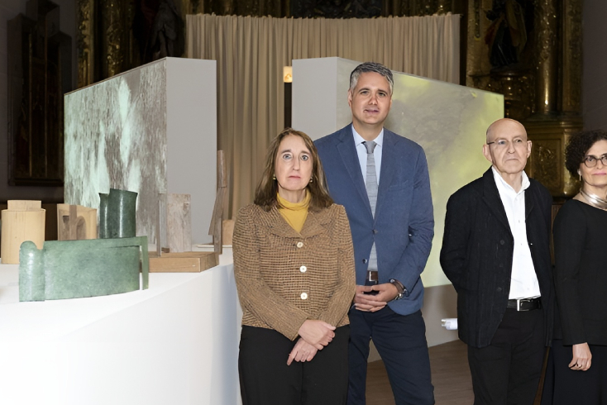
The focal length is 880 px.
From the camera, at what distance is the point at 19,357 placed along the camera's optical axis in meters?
1.31

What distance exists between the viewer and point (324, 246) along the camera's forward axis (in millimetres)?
2790

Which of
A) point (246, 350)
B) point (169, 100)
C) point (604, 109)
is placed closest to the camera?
point (246, 350)

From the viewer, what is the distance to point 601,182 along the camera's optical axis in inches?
123

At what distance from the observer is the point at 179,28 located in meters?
13.2

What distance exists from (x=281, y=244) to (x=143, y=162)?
192 cm

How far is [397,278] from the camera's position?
10.2 feet

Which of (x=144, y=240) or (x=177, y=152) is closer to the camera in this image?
(x=144, y=240)

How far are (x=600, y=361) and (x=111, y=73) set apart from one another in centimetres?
1029

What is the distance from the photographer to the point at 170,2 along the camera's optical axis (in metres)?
13.2

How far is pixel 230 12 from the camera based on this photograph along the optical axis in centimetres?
1377

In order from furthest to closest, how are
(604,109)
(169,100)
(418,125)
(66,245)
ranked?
(604,109) > (418,125) > (169,100) > (66,245)

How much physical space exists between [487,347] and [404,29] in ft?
29.5

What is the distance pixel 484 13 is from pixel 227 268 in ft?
36.5

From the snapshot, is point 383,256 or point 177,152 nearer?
point 383,256

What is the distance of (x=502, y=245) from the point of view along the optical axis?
2.99 meters

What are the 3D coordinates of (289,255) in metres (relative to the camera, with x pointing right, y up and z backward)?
(-0.04, -0.17, -2.76)

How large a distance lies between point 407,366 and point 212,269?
2.52ft

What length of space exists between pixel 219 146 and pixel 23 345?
10.2 meters

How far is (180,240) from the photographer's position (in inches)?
115

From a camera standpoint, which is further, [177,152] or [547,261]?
[177,152]

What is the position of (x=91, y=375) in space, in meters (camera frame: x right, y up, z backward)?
(-0.38, -0.32, -1.62)

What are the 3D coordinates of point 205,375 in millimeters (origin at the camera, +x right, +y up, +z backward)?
(-291, -518, -2645)
